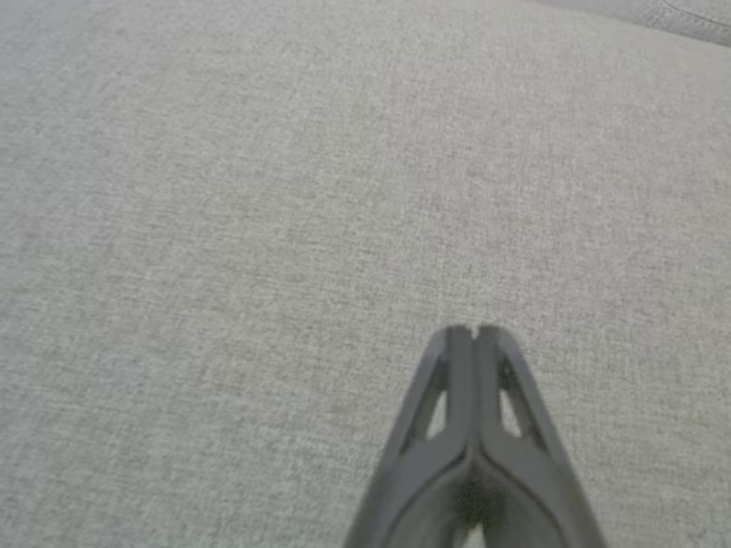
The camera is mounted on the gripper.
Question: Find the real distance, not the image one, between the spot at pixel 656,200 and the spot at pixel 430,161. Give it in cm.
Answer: approx 8.6 cm

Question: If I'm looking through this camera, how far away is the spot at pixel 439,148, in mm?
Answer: 262 mm, roughly.

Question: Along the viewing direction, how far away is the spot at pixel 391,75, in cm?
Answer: Estimated at 30.1 cm.

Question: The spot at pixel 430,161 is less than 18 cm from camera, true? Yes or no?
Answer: no

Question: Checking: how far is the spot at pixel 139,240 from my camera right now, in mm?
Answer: The camera is 219 mm from the spot at pixel 139,240.

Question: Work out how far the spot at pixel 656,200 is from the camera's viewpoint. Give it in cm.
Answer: It's 24.8 cm away.

